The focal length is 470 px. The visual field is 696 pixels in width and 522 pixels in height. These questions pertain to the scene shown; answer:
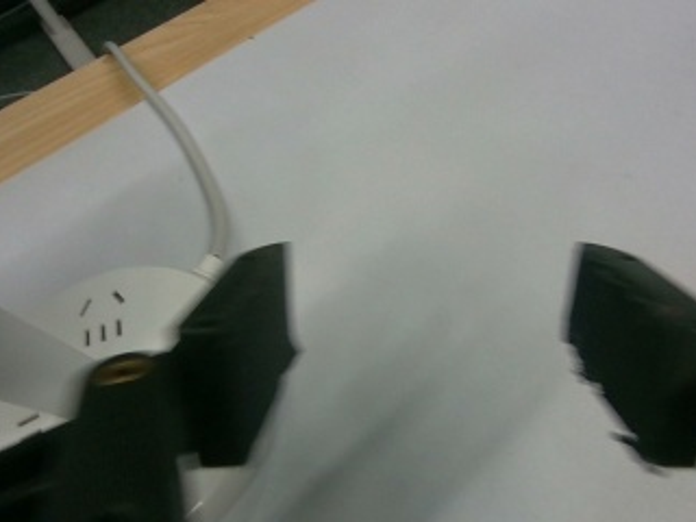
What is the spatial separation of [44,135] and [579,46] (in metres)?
0.36

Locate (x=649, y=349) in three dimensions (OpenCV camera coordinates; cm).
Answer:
(4.8, 1.4, 7.1)

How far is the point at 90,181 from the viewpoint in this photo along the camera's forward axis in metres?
0.28

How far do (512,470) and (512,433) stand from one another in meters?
0.01

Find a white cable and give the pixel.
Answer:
(194, 164)

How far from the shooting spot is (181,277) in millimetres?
207

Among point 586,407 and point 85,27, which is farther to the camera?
point 85,27

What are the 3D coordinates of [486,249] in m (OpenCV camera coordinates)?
(0.068, -0.006, 0.227)

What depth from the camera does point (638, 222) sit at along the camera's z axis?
0.728 ft

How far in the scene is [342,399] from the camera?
20.2 cm

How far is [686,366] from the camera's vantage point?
65 mm

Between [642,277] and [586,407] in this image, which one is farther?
[586,407]

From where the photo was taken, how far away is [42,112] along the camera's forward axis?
346mm

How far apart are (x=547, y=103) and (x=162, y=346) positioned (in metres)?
0.24

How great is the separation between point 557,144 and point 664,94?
0.08 m

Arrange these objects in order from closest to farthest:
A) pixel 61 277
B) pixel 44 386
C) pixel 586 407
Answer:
pixel 44 386, pixel 586 407, pixel 61 277

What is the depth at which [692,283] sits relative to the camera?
0.20m

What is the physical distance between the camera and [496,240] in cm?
22.8
